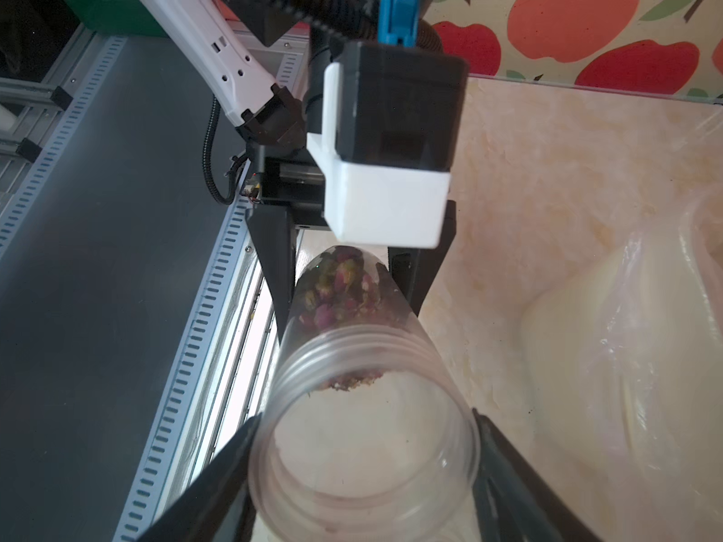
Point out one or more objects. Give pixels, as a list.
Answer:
- clear jar (351, 348)

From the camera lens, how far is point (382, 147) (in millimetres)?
74

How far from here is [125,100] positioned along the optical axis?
0.57 metres

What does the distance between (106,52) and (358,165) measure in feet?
2.77

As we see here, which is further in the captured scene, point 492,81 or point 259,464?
point 492,81

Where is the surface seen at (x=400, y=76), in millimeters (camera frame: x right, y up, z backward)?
(9, 42, -69)

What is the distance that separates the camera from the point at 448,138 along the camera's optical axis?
7.5 centimetres

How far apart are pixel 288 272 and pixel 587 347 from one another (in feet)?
0.66

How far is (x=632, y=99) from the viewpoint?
522mm

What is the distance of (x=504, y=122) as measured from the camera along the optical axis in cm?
52.0

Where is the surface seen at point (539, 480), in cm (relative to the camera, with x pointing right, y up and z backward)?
(4.1, -4.5, -7.0)

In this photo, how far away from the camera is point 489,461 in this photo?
8.4cm

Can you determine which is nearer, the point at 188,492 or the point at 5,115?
the point at 188,492

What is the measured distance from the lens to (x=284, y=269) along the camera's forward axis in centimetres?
14.3

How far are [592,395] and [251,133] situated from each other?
0.38m

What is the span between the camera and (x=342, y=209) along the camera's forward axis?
0.08m

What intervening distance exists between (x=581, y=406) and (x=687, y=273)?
105mm

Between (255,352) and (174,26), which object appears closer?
(174,26)
